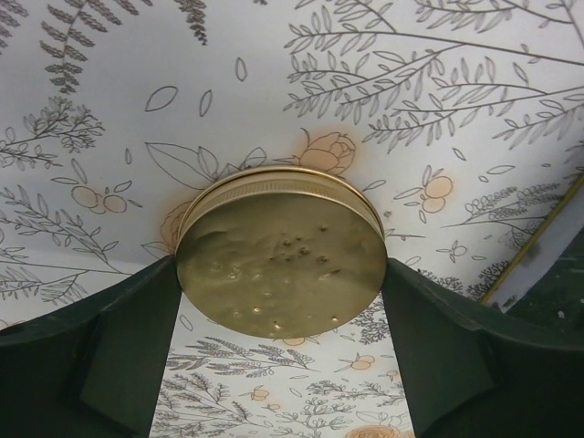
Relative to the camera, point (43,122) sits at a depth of 11.2 cm.
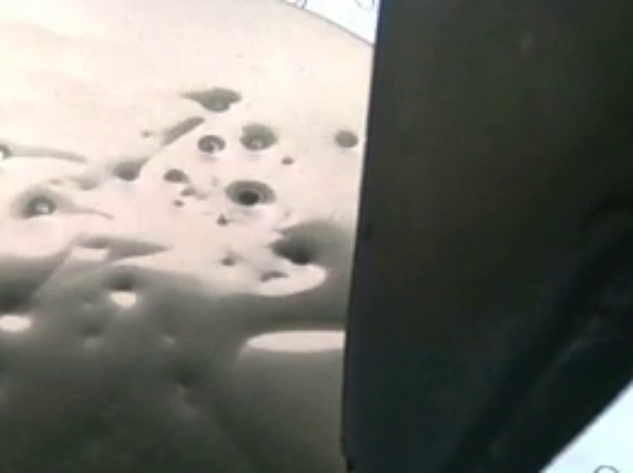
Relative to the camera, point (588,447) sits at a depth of 16.7 cm.
